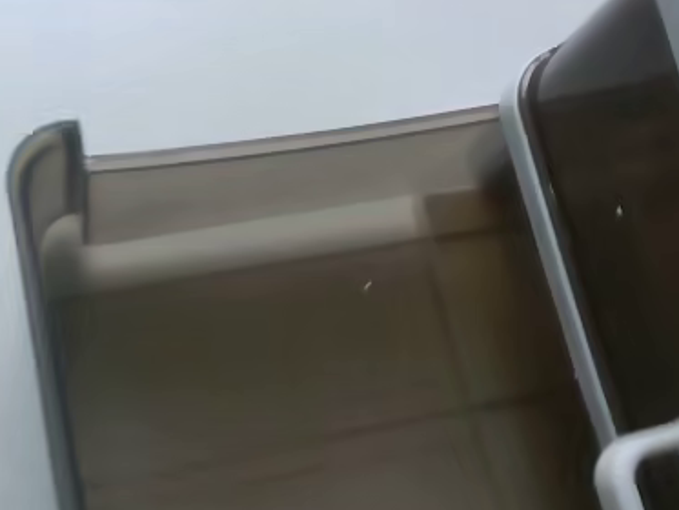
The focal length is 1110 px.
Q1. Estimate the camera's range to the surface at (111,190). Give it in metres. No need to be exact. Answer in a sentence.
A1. The depth is 0.35 m.

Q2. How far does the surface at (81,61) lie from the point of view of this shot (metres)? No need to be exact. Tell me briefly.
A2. Depth: 0.40 m.

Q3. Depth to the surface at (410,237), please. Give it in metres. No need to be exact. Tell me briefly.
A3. Roughly 0.41 m from the viewpoint.

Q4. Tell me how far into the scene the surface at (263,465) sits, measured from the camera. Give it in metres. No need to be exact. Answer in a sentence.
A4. That's 0.39 m.

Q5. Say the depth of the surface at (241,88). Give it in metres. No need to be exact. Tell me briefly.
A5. Roughly 0.41 m.

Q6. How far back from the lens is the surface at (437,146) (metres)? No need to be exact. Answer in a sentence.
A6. Its depth is about 0.41 m.

